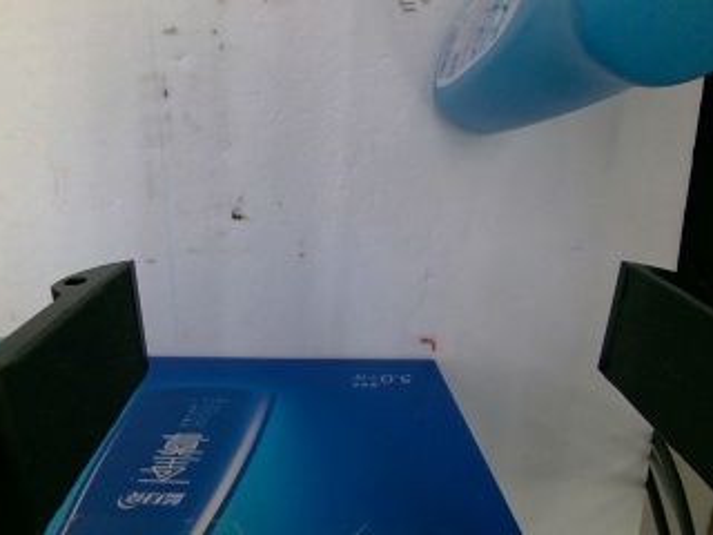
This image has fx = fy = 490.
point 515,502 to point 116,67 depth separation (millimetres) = 70
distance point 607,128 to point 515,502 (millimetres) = 238
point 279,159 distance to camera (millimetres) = 266
